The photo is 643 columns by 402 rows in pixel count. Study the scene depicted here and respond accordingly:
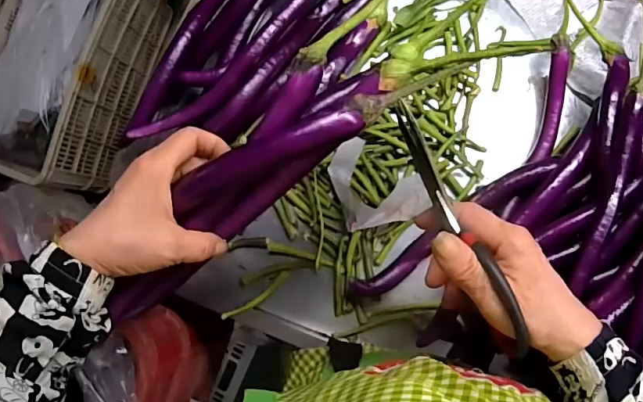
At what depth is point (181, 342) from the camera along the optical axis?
558 millimetres

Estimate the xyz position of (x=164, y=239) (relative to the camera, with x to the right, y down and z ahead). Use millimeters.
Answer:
(-107, 25, 316)

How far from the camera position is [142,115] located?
503 millimetres

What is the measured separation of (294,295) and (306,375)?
87mm

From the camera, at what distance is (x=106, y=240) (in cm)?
30.3

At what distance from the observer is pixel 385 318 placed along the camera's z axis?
506mm

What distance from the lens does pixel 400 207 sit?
0.498 metres

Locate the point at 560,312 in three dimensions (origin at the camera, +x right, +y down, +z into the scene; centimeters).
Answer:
(15.4, 7.0, 27.7)

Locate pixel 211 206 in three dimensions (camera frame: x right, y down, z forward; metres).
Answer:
(-0.081, 0.003, 0.352)

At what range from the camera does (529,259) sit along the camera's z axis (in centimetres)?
29.1

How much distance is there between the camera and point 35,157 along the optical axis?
109.7 centimetres

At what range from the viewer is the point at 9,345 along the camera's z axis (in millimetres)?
270

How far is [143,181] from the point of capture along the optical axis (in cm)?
31.8
